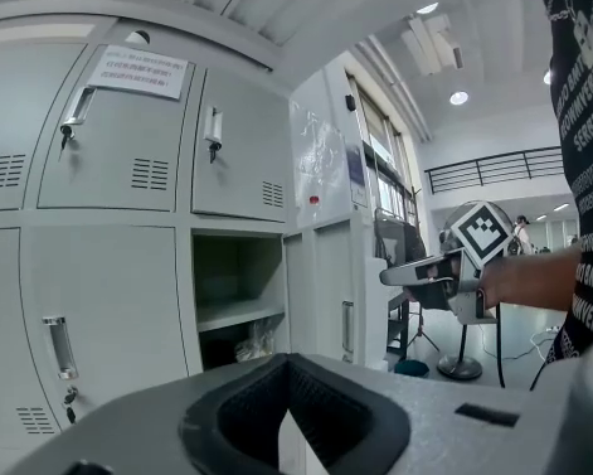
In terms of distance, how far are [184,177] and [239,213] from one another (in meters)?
0.143

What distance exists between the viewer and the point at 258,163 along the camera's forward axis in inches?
19.09

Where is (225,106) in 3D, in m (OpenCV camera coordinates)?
(-0.176, -0.346, 0.434)

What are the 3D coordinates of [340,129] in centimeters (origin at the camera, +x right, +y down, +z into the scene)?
(44.3, -108.7, 179.3)

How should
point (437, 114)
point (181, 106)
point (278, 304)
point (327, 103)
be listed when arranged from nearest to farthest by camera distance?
1. point (181, 106)
2. point (278, 304)
3. point (327, 103)
4. point (437, 114)

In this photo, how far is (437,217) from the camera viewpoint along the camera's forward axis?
456.0 centimetres

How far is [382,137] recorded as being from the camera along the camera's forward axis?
380.7cm

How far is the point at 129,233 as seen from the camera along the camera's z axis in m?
0.267

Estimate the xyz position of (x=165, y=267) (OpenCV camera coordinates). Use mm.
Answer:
(-242, 51, 303)

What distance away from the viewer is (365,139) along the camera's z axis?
115.68 inches

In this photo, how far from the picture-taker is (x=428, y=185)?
5.317 m

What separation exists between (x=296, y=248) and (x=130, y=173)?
41.4cm

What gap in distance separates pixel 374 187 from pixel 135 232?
10.097 ft

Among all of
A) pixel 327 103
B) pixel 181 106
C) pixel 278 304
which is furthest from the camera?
pixel 327 103

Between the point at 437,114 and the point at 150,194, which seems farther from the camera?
the point at 437,114

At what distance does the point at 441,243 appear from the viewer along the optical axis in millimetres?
268

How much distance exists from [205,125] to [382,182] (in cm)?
339.8

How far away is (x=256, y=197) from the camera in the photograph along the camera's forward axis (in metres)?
0.464

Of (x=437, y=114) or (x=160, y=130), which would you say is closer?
(x=160, y=130)

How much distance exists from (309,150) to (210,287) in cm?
67.8

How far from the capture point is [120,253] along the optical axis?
9.92 inches

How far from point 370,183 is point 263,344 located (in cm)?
282.3

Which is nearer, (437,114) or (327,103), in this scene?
(327,103)
